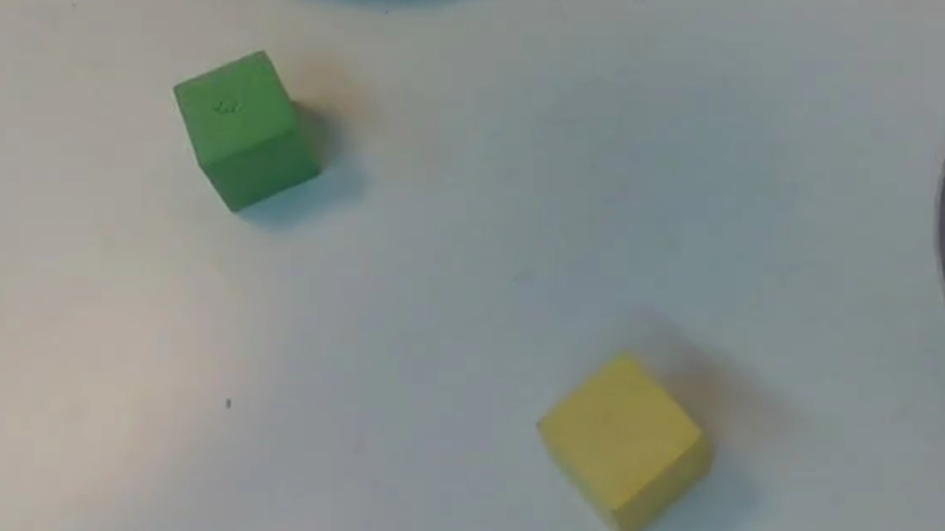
<question>The green cube at (237, 112) is the target. Which way does the yellow cube at (626, 440) have to move in the image to reach it, right or left?</question>
<answer>left</answer>
<question>Would a 8 centimeters gap between the fingers be wide enough for the green cube at (237, 112)? True or false?</question>
<answer>true</answer>
<question>To put the yellow cube at (626, 440) at the green cube at (237, 112), which way in the frame must it move? Answer with up or down.</question>
<answer>up</answer>
<question>Is the yellow cube at (626, 440) wider than 8.4 centimeters across? True or false?</question>
<answer>false</answer>
